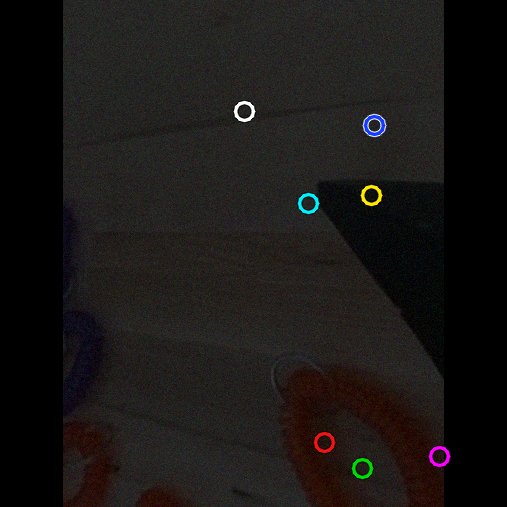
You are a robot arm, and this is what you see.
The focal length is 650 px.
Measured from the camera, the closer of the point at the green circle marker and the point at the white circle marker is the point at the green circle marker.
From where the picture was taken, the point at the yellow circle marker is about 8.7 cm away.
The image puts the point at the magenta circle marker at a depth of 21.0 cm.
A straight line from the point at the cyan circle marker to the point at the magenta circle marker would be 9.2 cm long.
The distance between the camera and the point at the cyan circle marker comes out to 24.2 cm.
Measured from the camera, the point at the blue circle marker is 22.4 cm away.
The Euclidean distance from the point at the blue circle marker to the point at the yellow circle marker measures 14.4 cm.
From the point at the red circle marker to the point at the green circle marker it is 1.6 cm.
